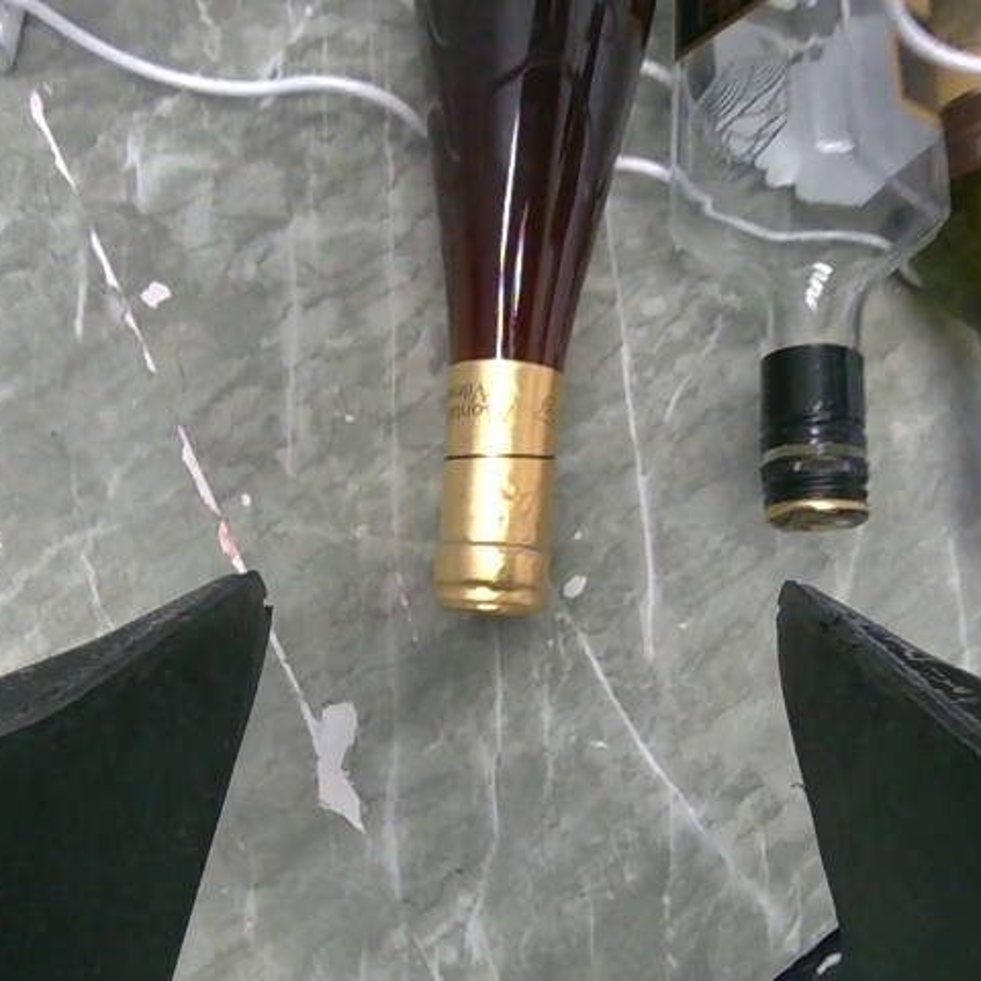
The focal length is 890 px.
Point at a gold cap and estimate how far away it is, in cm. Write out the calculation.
Location: (501, 403)
Edges: (488, 611), (506, 360)
Span in the image = √((506 - 488)² + (611 - 360)²) = 252 px
Real span ≈ 6.2 cm
Distance from the camera = focal length · real span / span in the image = 890 · 6.2 / 252 = 21.9 cm
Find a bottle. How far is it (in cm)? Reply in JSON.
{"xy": [530, 60], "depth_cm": 22.8}
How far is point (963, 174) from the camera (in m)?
0.29
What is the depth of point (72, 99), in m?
0.24
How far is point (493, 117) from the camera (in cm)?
22.6
